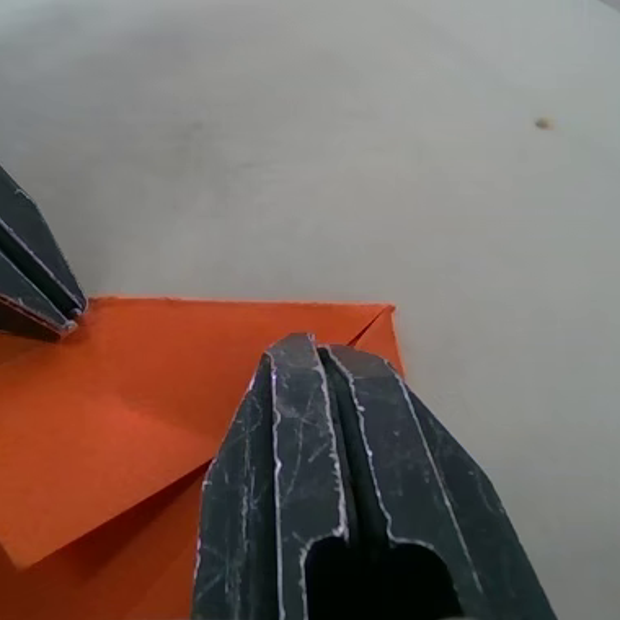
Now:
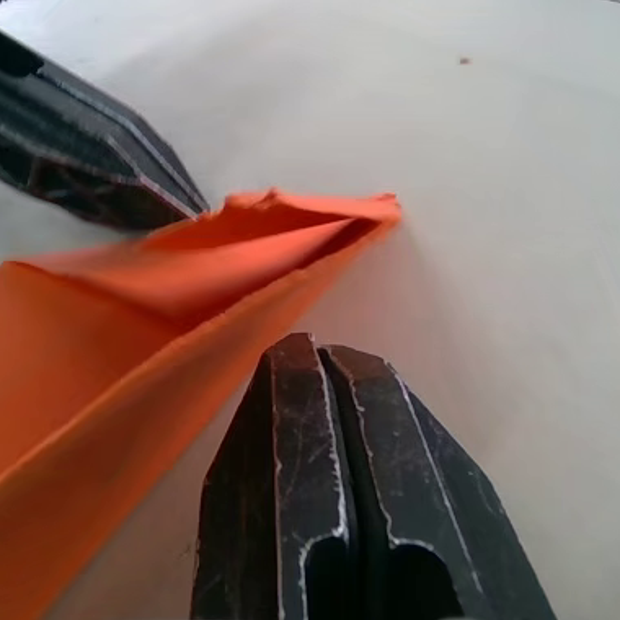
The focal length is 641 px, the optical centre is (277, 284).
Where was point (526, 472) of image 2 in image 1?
out of view
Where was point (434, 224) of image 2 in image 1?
[451, 388]
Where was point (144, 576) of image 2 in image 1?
out of view
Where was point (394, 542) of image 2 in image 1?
on the gripper
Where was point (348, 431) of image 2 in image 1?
on the gripper
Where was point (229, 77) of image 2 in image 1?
[234, 58]
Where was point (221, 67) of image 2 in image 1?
[228, 39]
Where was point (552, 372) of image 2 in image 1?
out of view
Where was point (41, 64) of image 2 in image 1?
moved
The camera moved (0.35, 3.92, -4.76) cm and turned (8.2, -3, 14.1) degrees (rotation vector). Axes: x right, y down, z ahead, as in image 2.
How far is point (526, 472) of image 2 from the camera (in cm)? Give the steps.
Match in image 1: out of view, so can't triangulate
Depth ≈ 11.1 cm
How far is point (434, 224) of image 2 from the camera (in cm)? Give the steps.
Match in image 1: (451, 388)
Lens distortion: small
Corrected for the turn = (451, 388) rotated by (-8.2, 3, -14.1) degrees = (526, 434)
Shift in y = 434 - 224 = 210 px
Pixels from centre = 434 - 284 = 150 px
Depth = (focal length * move down - pixels from centre * move ahead) / shift = (641 * 3.92 - 150 * (-4.76)) / 210 = (2512.72 - (-714)) / 210 = 3226.72 / 210 = 15.4 cm
